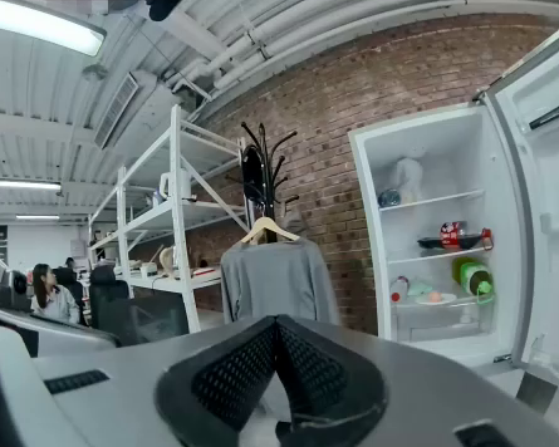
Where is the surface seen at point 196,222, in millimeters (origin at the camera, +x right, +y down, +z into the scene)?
(-724, -7, 1585)

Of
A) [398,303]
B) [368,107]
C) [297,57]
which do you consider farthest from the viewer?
[297,57]

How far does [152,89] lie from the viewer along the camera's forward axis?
1.276 metres

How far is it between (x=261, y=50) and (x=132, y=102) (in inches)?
49.38

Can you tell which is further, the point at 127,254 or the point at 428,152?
the point at 127,254

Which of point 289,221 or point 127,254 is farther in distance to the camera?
point 127,254

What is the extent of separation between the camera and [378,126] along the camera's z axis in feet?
1.748

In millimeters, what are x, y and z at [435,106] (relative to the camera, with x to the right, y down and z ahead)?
(887, -675, 813)

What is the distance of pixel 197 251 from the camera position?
66.62 inches

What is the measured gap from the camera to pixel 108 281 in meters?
1.103

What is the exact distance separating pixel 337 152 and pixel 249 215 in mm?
702

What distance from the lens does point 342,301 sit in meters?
1.090

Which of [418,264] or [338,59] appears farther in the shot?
[338,59]

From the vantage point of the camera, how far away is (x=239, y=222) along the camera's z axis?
3.958 feet

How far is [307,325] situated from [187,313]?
89.3 cm

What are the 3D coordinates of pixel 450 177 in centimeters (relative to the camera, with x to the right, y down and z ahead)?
(82.7, -22.6, 73.3)

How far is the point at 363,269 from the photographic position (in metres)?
1.027

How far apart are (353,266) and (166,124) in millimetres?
2207

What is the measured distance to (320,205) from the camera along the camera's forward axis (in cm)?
116.5

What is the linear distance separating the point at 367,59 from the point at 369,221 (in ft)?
4.070

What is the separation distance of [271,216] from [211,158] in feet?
2.840

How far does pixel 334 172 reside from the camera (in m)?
1.123

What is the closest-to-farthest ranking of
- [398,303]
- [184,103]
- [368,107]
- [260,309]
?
1. [398,303]
2. [260,309]
3. [368,107]
4. [184,103]
